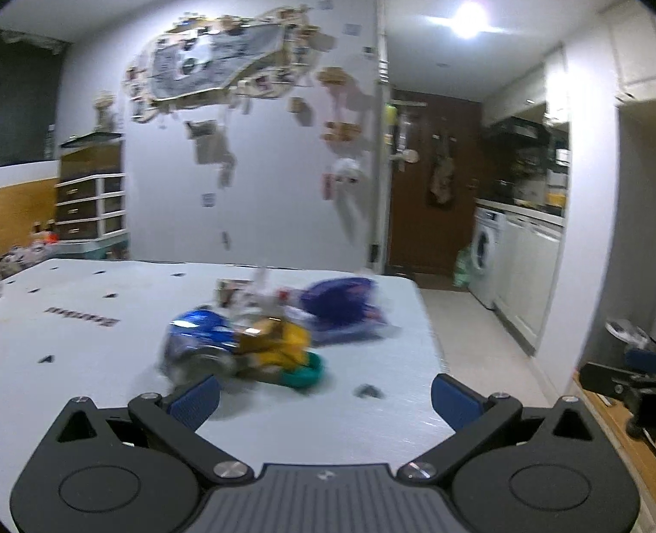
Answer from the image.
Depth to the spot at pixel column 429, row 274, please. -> 329 cm.
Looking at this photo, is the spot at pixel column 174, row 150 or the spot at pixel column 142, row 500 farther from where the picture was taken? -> The spot at pixel column 174, row 150.
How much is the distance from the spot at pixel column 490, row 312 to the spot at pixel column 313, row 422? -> 260 cm.
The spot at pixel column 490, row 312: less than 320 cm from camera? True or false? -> True.
